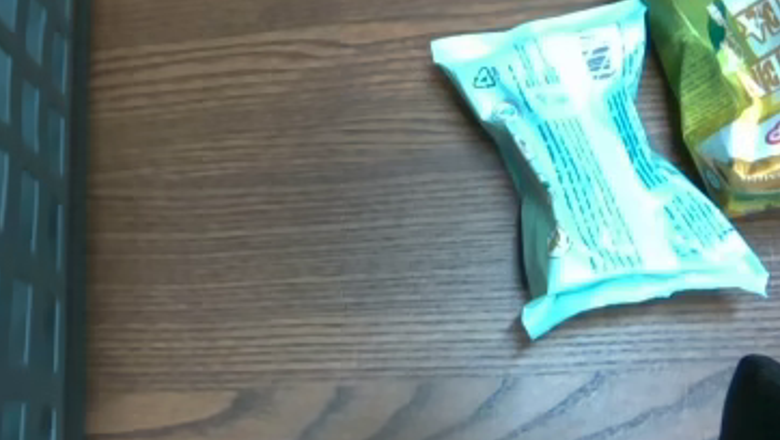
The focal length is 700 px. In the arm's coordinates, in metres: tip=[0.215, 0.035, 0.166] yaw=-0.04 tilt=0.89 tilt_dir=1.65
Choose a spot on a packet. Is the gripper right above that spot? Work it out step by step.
Packet: pixel (630, 240)
Where the gripper would land: (408, 437)
Gap right in the image ≈ 0.079 m
Gap up in the image ≈ 0.061 m
Image right, in the arm's axes = (cos(yaw), sin(yaw)) = (cos(-0.04), sin(-0.04)) = (0.999, -0.040)
Image up, in the arm's axes = (-sin(yaw), cos(yaw)) = (0.040, 0.999)
Move = gap right * image right + gap up * image up = 0.079 * (0.999, -0.040) + 0.061 * (0.040, 0.999) = (0.081, 0.058) m
Target = tip + move = (0.215, 0.035) + (0.081, 0.058) = (0.296, 0.093) m
Length of the move = sqrt(0.081^2 + 0.058^2) = 0.100 m
Lined up (within 0.02 m)? 0.100 >= 0.02, so no
